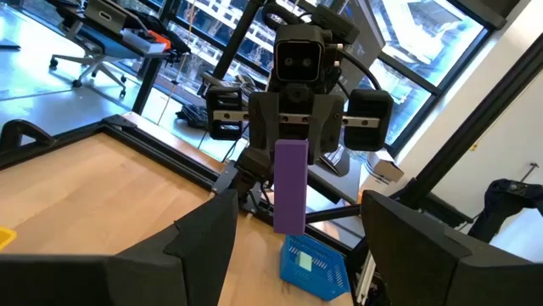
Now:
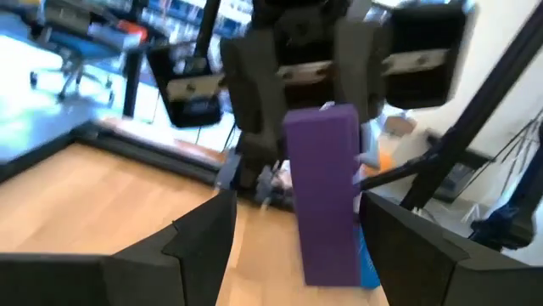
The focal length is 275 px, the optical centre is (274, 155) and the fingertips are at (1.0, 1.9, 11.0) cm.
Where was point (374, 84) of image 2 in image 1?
[334, 131]
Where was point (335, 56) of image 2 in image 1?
[312, 112]
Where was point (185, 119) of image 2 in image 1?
[218, 134]
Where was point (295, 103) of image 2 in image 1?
[285, 135]
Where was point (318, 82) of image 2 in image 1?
[304, 125]
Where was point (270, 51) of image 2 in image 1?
[276, 104]
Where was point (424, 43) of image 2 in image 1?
[367, 113]
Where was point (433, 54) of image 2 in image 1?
[371, 120]
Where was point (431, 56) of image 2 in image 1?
[370, 121]
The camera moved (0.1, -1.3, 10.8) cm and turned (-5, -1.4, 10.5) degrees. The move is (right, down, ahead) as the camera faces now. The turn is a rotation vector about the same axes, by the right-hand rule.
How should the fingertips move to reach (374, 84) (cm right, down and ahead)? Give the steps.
Same point in image 1: (334, 131)
Lens distortion: small
With the camera's turn undone = (334, 131) rotated by (5, 1.4, -10.5) degrees = (334, 95)
Shift in x = 334 − 374 = -40 px
Pixels from centre = 334 − 274 = 60 px
Depth = (focal length × move right − pixels from centre × move ahead) ÷ shift = (275 × 0.1 − 60 × 10.8) ÷ (-40) = (27.5 − 648) ÷ (-40) = -620.5 ÷ (-40) = 15.5 cm
Right of the camera = (x − centre x) × depth ÷ focal length = (374 − 274) × 15.5 ÷ 275 = 5.6 cm
Down from the camera = (y − centre y) × depth ÷ focal length = (84 − 155) × 15.5 ÷ 275 = -4.0 cm
From the fingertips = (right, down, depth) − fingertips = (5.6, -4.0, 15.5) − (1.0, 1.9, 11.0) = (4.6, -5.9, 4.5) cm
Between the fingers? no
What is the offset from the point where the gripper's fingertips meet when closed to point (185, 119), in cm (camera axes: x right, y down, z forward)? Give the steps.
Same point in image 1: (218, 134)
Lens distortion: small
With the camera's turn undone = (218, 134) rotated by (5, 1.4, -10.5) degrees = (219, 120)
Shift in x = 219 − 185 = 34 px
Pixels from centre = 219 − 274 = -55 px
Depth = (focal length × move right − pixels from centre × move ahead) ÷ shift = (275 × 0.1 − (-55) × 10.8) ÷ 34 = (27.5 − (-594)) ÷ 34 = 621.5 ÷ 34 = 18.3 cm
Right of the camera = (x − centre x) × depth ÷ focal length = (185 − 274) × 18.3 ÷ 275 = -5.9 cm
Down from the camera = (y − centre y) × depth ÷ focal length = (119 − 155) × 18.3 ÷ 275 = -2.4 cm
From the fingertips = (right, down, depth) − fingertips = (-5.9, -2.4, 18.3) − (1.0, 1.9, 11.0) = (-6.9, -4.3, 7.3) cm
Between the fingers? no
